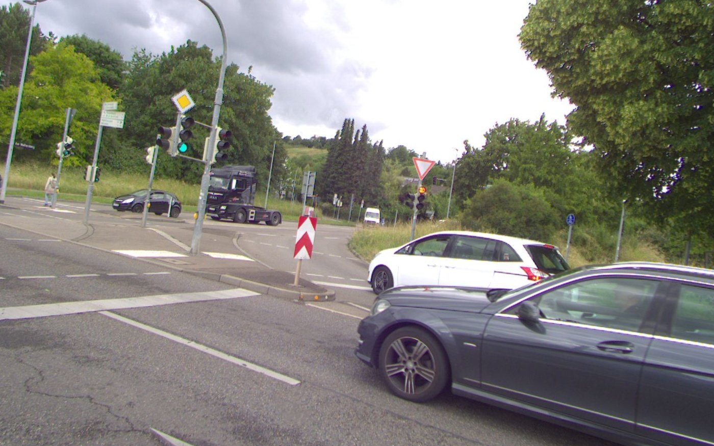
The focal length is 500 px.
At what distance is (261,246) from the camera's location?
18450 millimetres

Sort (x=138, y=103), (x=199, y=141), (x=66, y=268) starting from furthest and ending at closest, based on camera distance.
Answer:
1. (x=138, y=103)
2. (x=199, y=141)
3. (x=66, y=268)

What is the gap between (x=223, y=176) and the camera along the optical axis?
32.5m

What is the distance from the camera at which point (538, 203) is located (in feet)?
87.9

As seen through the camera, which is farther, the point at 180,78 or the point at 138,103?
the point at 138,103

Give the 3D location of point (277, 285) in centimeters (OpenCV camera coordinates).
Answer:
(-142, 105, 883)

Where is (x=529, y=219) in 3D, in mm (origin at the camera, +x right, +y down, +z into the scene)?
(8994, -170, 26780)

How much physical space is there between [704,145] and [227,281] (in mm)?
9210

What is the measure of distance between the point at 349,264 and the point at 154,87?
4545 centimetres

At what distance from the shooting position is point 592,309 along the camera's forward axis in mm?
5129

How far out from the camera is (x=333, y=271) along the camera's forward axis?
47.8 ft

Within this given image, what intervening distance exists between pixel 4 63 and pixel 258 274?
52627 millimetres

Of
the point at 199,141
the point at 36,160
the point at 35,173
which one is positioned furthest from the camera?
the point at 199,141

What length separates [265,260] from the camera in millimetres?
13896

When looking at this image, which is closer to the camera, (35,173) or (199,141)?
(35,173)

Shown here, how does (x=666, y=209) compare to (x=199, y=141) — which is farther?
(x=199, y=141)

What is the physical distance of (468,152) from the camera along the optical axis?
148ft

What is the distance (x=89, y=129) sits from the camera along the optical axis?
4628 cm

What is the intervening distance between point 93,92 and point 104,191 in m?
11.9

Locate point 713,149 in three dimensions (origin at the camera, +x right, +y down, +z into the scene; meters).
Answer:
(6.74, -1.35, 9.80)

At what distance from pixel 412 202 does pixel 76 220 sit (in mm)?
65205

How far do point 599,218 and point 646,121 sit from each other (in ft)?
94.1

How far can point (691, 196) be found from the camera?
1205cm
